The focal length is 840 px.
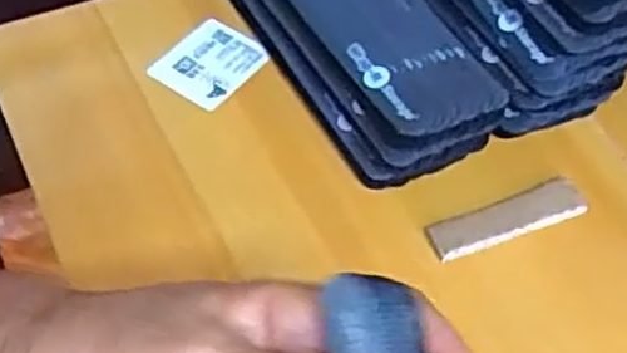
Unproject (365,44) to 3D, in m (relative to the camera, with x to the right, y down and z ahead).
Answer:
(0.027, -0.068, 0.435)

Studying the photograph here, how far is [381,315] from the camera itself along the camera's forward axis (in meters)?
0.226

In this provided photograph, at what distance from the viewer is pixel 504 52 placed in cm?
46.0

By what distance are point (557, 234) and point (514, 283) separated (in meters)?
0.043

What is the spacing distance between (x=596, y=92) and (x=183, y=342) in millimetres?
320

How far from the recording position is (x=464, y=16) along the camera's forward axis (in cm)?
47.9

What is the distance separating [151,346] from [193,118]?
24.8 centimetres

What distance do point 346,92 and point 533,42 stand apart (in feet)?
0.327

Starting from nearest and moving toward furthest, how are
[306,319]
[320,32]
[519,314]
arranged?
[306,319] < [519,314] < [320,32]

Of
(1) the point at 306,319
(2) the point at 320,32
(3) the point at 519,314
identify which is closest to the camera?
(1) the point at 306,319

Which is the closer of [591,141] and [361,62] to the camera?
[361,62]

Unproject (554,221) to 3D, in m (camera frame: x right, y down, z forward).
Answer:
(0.124, 0.023, 0.432)

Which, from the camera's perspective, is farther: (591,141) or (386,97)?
(591,141)

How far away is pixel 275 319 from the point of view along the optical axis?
0.803ft

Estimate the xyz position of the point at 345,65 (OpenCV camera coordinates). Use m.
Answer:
(0.017, -0.057, 0.437)

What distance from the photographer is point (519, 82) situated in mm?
456

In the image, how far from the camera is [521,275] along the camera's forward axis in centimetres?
40.7

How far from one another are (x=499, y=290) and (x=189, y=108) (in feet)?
0.646

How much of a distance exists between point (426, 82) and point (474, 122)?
32 mm

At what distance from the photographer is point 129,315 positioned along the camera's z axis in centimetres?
24.2

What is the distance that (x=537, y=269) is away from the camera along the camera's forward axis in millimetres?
411

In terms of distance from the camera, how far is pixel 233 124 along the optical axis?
46.2cm

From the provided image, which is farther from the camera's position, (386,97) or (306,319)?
(386,97)
